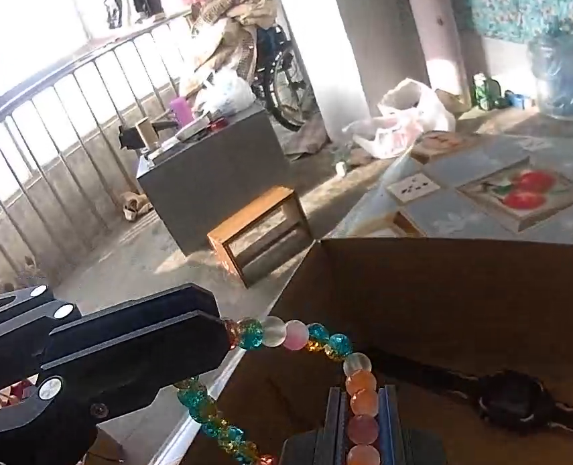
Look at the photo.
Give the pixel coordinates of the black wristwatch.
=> (512, 401)
